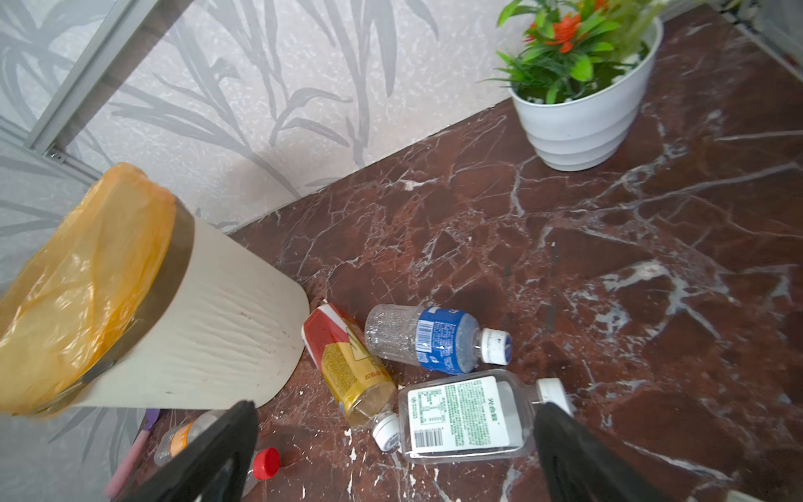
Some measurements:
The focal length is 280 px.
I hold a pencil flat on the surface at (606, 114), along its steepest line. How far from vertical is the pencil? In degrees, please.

9

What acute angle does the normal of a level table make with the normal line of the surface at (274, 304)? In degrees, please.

88

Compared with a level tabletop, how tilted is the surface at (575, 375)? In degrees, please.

0

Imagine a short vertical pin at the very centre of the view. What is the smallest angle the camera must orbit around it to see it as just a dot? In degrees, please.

42

